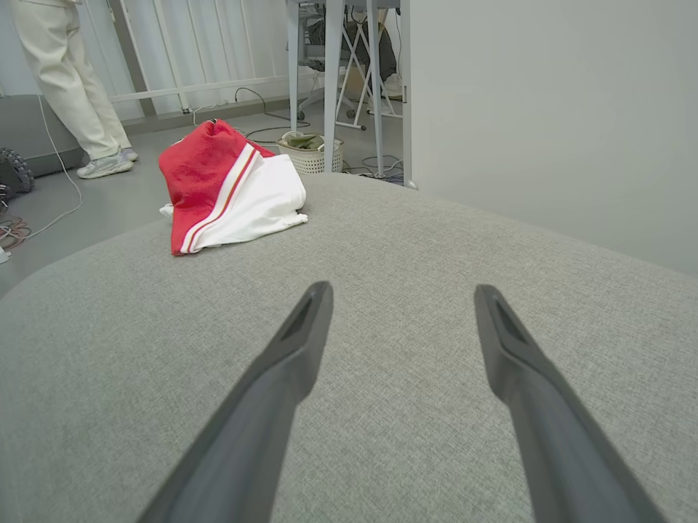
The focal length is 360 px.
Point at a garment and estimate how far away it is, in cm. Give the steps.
Position in the image: (224, 189)
Opposite edges: (170, 195), (293, 164)
Size in pixels = sqrt((293 - 170)^2 + (195 - 164)^2) = 127 px
True size: about 14.4 cm
Distance = focal length * true size / size in pixels = 360 * 14.4 / 127 = 40.8 cm
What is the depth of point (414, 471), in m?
0.180
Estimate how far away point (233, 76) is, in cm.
268.8
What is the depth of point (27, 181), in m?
1.816
